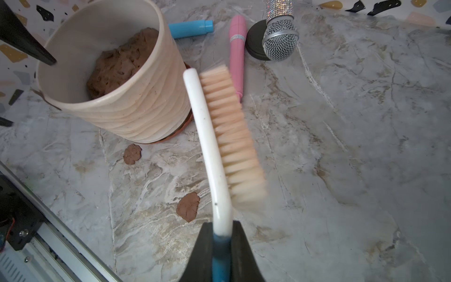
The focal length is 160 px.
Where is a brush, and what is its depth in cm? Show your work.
Location: (235, 174)
Edges: (207, 175), (261, 167)
Apparent span = √((261 - 207)² + (175 - 167)²) = 55 px
True span ≈ 3.1 cm
Distance = focal length × true span / apparent span = 160 × 3.1 / 55 = 9.0 cm
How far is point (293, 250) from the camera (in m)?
0.261
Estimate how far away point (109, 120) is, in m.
0.227
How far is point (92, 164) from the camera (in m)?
0.371
